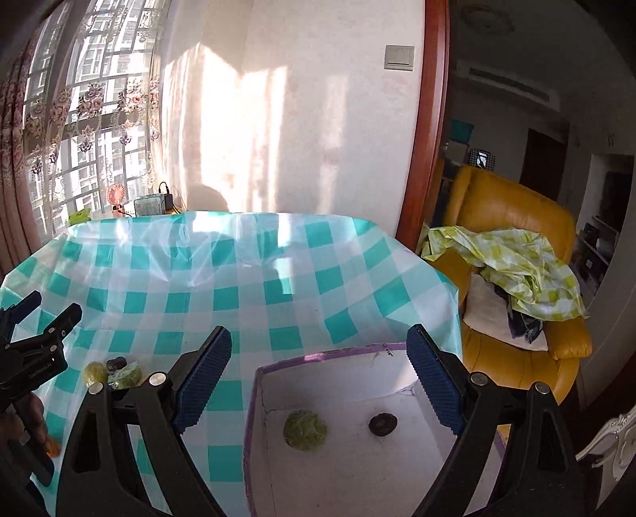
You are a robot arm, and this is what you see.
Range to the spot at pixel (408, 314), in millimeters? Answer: 358 millimeters.
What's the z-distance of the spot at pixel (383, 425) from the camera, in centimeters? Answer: 27.0 centimeters.
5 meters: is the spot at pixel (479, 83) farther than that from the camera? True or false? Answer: False.
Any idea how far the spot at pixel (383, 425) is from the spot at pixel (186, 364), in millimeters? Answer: 296 millimeters.
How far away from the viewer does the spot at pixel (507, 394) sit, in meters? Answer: 0.057 meters.
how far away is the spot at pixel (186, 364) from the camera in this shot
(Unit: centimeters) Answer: 7.8 centimeters.
